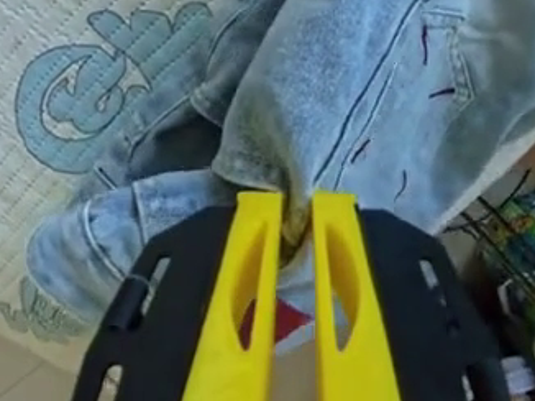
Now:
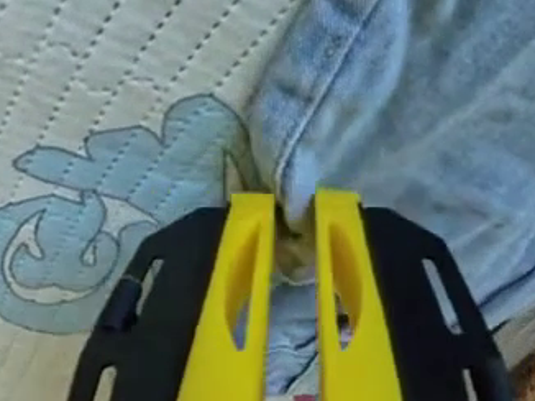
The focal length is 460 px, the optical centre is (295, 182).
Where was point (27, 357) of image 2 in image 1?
[22, 189]
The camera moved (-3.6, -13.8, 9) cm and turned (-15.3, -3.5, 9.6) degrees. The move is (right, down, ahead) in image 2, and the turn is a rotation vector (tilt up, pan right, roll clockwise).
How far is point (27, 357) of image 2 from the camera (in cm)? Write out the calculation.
Match in image 1: (22, 189)
Lens distortion: too large to triangulate
Estimated depth ≈ 21.4 cm
